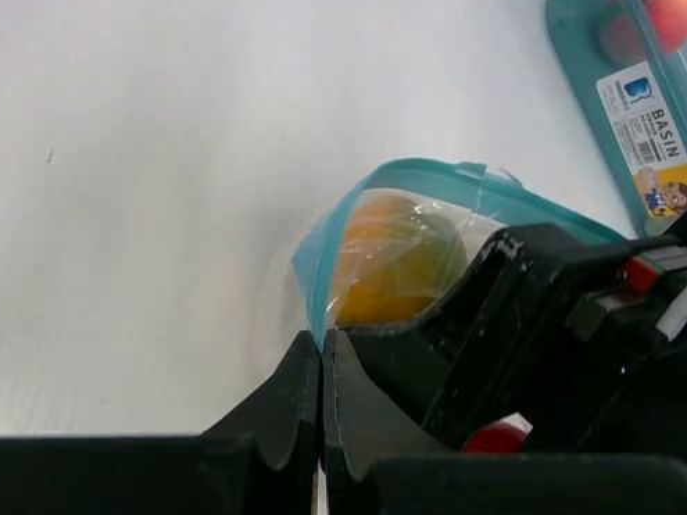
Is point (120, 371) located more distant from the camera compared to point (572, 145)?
No.
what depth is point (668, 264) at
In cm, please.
12.2 cm.
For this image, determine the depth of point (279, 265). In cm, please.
30.1 cm.
